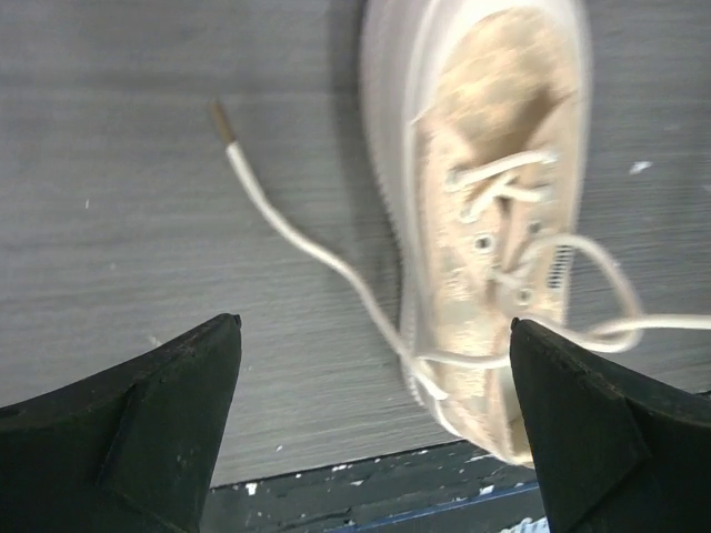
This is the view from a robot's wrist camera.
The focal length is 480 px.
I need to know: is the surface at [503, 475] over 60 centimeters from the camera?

No.

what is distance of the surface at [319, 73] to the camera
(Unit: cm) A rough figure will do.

21 centimeters or so.

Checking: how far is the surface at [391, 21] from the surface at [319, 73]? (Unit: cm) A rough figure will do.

I get 4 centimeters.

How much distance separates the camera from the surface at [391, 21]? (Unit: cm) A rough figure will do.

18 centimeters, roughly.

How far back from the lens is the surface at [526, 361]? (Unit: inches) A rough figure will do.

I'd estimate 5 inches.

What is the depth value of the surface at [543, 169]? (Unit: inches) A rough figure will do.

Estimated at 8 inches.

